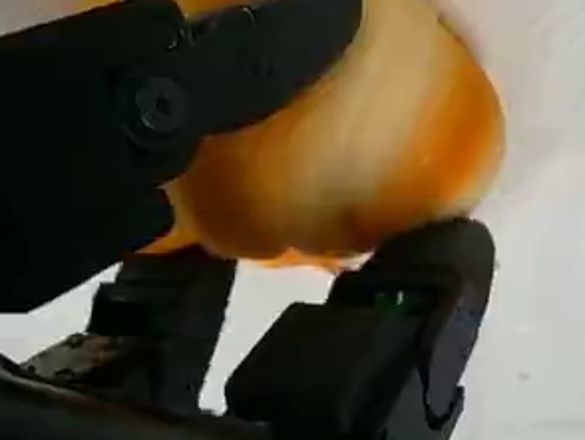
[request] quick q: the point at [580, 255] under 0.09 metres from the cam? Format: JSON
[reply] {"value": false}
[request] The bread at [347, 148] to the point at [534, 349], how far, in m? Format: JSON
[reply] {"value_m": 0.161}
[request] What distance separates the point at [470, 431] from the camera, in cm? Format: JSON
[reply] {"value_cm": 32.2}
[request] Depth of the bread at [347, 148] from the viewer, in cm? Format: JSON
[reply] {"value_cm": 13.4}
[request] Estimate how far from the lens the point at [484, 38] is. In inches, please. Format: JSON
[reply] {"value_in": 6.4}
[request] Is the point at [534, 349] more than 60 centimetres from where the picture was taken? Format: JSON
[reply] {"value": false}
